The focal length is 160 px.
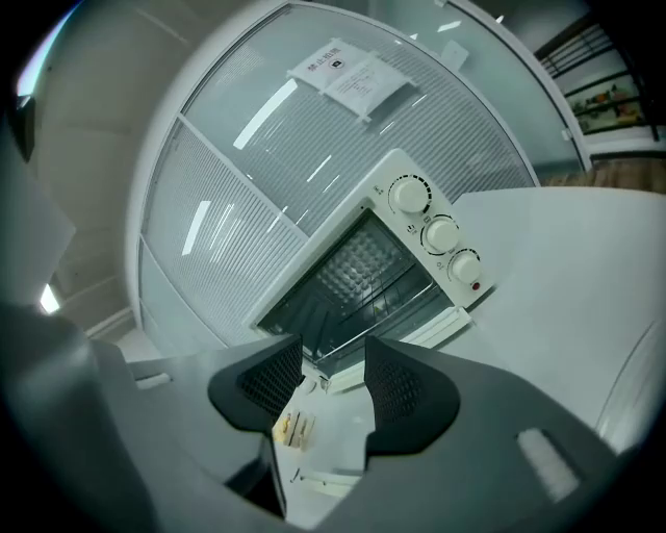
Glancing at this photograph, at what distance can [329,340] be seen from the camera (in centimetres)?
41.2

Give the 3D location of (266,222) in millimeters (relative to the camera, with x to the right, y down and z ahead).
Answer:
(-310, -183, 676)

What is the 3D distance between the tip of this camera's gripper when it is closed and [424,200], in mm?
171

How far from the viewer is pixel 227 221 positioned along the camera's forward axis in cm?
70.5

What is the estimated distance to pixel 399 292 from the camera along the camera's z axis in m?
0.406

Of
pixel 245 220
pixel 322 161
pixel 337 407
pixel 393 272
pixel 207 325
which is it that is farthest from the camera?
pixel 207 325

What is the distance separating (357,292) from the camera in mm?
502

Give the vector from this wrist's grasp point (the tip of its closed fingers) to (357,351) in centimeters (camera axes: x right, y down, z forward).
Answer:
(6.2, 16.3, 24.3)

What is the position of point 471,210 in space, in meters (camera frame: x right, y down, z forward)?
(0.430, -0.161, 0.387)

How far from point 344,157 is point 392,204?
522 mm

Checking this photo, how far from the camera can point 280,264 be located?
0.730 m

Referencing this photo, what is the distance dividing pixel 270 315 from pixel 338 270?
24.2 cm

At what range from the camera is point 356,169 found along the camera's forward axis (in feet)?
1.865

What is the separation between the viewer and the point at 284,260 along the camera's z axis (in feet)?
2.361

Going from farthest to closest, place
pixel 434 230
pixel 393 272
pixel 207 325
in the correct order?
pixel 207 325 → pixel 393 272 → pixel 434 230

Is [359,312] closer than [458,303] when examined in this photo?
No

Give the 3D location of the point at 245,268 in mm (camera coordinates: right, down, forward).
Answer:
(-476, 31, 768)

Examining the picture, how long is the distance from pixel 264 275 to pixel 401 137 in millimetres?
877

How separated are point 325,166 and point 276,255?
453 millimetres

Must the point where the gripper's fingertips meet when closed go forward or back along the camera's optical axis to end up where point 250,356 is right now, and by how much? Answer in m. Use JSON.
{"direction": "back", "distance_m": 0.048}

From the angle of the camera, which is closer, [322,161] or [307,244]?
[307,244]

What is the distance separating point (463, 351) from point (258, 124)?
101.6 cm

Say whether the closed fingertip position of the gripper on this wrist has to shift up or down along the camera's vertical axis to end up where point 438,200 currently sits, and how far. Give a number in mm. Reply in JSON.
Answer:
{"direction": "up", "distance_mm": 127}

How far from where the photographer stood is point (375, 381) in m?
0.086

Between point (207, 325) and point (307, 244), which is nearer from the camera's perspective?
point (307, 244)

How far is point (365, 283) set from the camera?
48.7 cm

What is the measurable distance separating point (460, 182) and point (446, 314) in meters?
0.620
